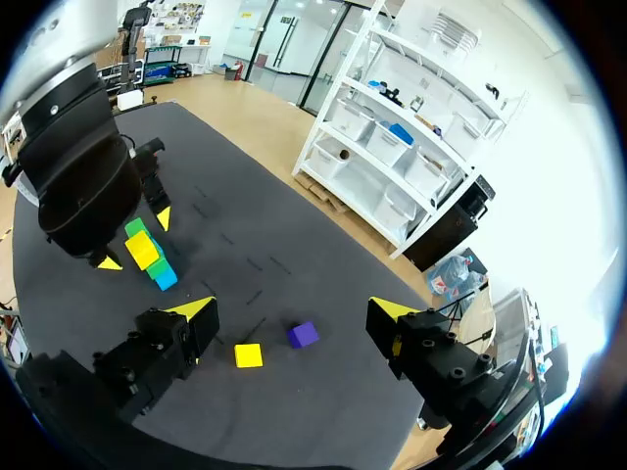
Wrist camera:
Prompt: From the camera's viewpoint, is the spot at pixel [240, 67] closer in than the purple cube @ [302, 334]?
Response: nope

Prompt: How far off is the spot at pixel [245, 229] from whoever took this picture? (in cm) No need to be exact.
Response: about 37 cm

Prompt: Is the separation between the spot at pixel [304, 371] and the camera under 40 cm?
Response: yep

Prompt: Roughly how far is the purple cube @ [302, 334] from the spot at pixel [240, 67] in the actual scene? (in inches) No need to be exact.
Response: about 159 in

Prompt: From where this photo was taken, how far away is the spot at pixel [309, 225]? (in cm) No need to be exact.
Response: about 43 cm

